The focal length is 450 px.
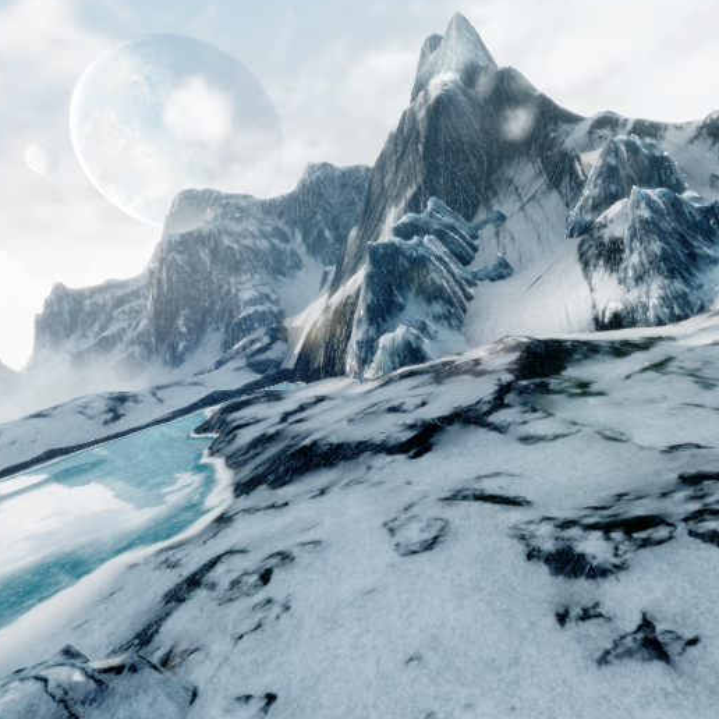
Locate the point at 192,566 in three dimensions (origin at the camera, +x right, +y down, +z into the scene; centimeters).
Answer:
(-264, 329, 749)

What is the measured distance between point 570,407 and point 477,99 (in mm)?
44998

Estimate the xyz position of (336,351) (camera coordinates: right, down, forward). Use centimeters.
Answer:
(-135, -55, 2775)

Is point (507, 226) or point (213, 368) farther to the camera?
point (213, 368)

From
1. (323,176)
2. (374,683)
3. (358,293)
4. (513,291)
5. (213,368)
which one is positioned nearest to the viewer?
(374,683)

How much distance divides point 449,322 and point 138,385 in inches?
1939

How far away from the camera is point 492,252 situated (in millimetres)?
31751

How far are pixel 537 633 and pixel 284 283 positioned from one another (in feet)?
212

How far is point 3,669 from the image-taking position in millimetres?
6573

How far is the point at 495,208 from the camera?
34.6 metres

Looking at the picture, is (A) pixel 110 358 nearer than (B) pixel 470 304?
No

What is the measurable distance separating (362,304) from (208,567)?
20701mm

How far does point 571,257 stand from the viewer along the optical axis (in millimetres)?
23886

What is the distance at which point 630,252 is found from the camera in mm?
19321

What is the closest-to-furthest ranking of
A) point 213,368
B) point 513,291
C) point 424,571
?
point 424,571 → point 513,291 → point 213,368

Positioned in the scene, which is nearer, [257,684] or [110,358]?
[257,684]

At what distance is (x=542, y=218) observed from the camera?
31.7 metres

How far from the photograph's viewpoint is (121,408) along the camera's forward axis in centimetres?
3545

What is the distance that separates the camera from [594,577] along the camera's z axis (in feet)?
13.4

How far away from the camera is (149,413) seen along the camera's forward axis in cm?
3530

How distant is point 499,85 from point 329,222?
119ft

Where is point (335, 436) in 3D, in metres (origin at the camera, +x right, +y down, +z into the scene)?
(-0.58, 1.91, 11.39)

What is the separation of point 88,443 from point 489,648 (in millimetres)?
29946
